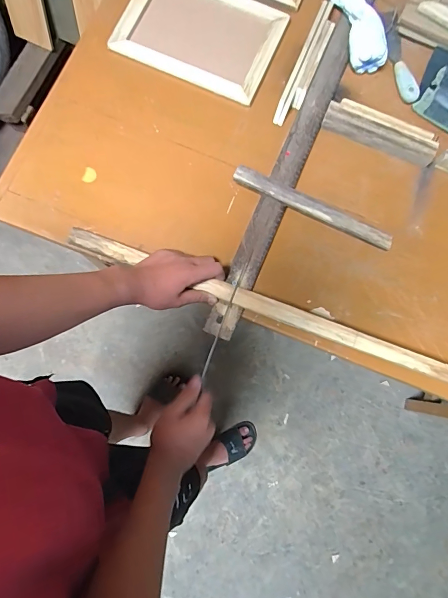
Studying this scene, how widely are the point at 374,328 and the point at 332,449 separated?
875 millimetres

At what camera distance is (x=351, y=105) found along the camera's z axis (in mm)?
665

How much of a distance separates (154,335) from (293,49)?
102.1cm

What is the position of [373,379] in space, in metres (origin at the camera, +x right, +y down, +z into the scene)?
(0.556, 0.300, 1.372)

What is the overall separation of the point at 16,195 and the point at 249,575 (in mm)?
1357

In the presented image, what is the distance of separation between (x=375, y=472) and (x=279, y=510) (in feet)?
1.209

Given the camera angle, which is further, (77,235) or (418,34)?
(418,34)

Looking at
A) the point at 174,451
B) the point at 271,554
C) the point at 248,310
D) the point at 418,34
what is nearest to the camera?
the point at 174,451

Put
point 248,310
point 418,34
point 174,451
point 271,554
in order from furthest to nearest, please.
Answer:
point 271,554, point 418,34, point 248,310, point 174,451

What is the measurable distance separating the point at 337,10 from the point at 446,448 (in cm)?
138.9

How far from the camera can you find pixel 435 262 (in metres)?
0.648

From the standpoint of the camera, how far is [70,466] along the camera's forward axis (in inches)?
16.47

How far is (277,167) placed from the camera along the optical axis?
653 mm

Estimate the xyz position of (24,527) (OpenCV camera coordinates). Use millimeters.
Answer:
(-155, 178, 287)

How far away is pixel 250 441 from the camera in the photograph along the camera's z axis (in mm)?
1319

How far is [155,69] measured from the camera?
695mm

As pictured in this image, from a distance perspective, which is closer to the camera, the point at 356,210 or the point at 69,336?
the point at 356,210

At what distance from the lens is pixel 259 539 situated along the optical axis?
1.286 m

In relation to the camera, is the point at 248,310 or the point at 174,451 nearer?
the point at 174,451

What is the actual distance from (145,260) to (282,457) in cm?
103.8

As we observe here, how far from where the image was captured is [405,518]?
1296mm

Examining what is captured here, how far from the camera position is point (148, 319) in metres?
1.417

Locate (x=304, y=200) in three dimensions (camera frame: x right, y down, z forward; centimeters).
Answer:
(14.1, -17.1, 64.0)
